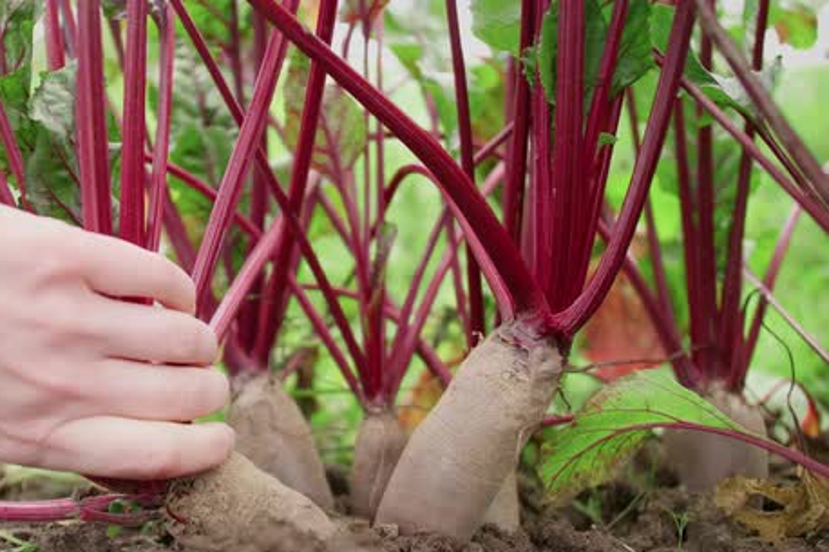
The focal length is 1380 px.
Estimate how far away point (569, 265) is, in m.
0.55
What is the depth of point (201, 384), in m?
0.50
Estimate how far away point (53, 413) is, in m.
0.47
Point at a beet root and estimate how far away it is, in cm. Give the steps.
Location: (473, 435)
Edge pixels: (408, 532), (540, 337)
Apparent size = √((540 − 408)² + (532 − 337)²) = 235 px
Physical size ≈ 9.5 cm
Depth = focal length × physical size ÷ apparent size = 1380 × 9.5 ÷ 235 = 55.8 cm
